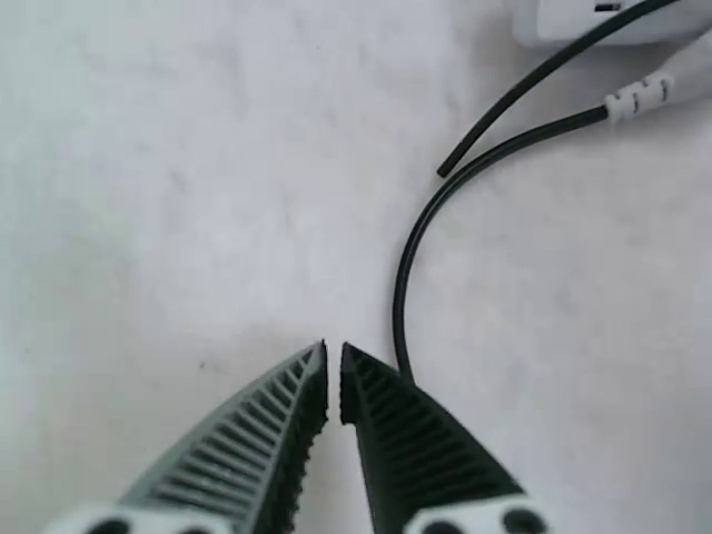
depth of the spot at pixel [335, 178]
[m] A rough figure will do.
About 0.15 m
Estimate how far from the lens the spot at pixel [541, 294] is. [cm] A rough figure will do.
About 14 cm
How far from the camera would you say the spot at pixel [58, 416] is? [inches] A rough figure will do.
About 6 in
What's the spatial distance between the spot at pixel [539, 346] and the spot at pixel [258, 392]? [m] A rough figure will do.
About 0.07 m
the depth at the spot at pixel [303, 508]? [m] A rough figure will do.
About 0.13 m
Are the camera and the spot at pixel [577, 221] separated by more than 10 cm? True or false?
True
